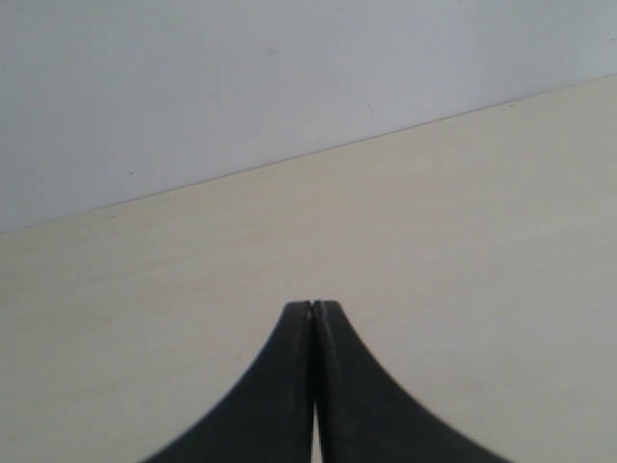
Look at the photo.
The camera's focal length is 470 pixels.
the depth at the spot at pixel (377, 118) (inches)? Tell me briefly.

I'd say 19.5 in.

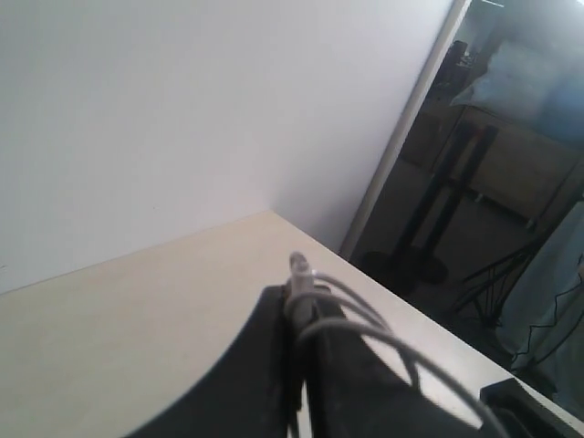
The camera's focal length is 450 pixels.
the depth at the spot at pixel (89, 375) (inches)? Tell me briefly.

I'd say 19.8 in.

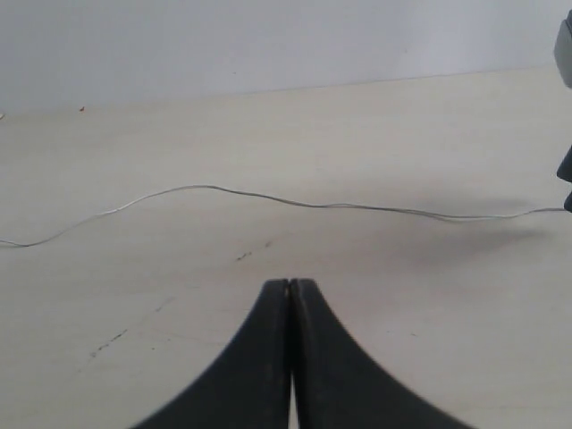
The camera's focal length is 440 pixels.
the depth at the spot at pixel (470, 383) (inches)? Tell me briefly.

I'd say 10.9 in.

